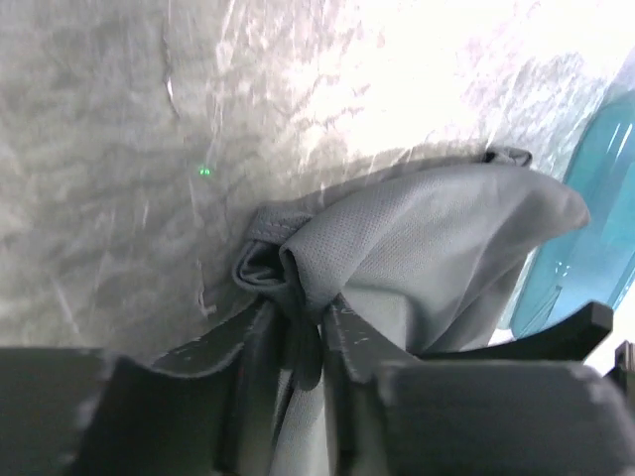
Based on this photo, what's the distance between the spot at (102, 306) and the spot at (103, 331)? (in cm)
about 0.8 cm
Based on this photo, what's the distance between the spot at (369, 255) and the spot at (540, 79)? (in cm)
about 18.5 cm
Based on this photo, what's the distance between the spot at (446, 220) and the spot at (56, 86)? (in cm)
about 15.5 cm
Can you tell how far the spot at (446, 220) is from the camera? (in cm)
about 18.0 cm
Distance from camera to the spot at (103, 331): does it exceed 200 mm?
no
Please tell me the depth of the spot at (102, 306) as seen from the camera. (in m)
about 0.105 m
